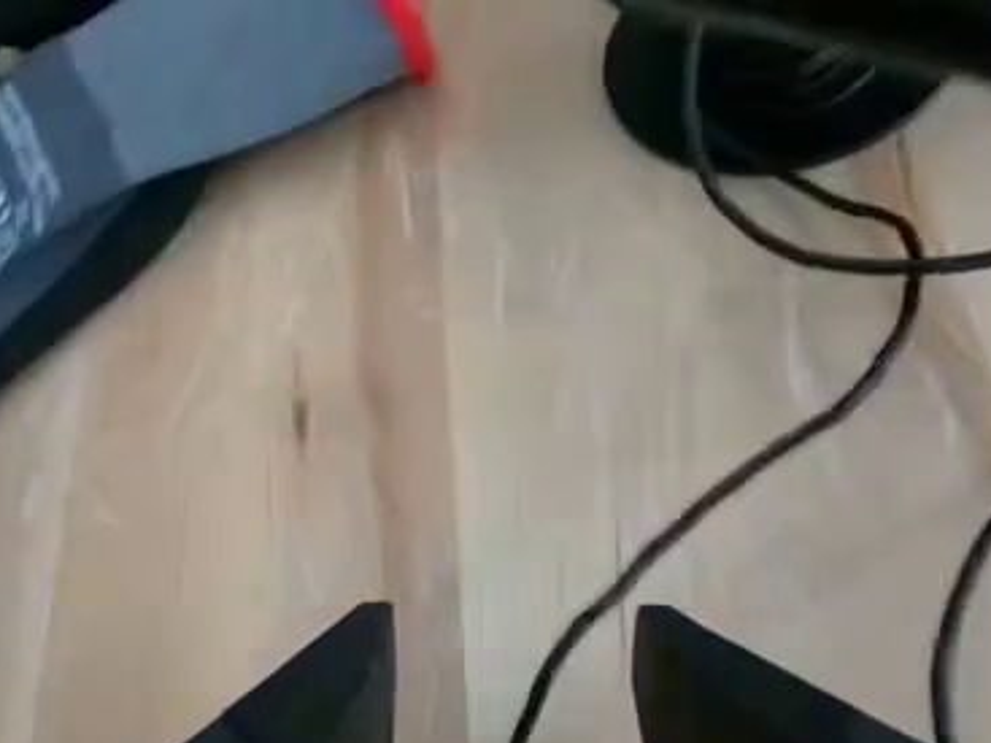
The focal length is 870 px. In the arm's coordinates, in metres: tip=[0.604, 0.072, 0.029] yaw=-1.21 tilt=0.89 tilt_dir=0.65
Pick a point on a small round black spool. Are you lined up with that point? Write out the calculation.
Small round black spool: pixel (808, 104)
Where the gripper would land, going straight down: (573, 697)
Offset right in the image ≈ 0.053 m
Offset up in the image ≈ 0.105 m
Image right, in the arm's axes = (cos(yaw), sin(yaw)) = (cos(-1.21), sin(-1.21)) = (0.353, -0.936)
Image up, in the arm's axes = (-sin(yaw), cos(yaw)) = (0.936, 0.353)
Move = offset right × image right + offset up × image up = 0.053 × (0.353, -0.936) + 0.105 × (0.936, 0.353) = (0.117, -0.013) m
Target = tip + move = (0.604, 0.072) + (0.117, -0.013) = (0.721, 0.059) m
Distance to move = √(0.117² + (-0.013)²) = 0.118 m
Lined up (within 0.02 m)? 0.118 ≥ 0.02, so no
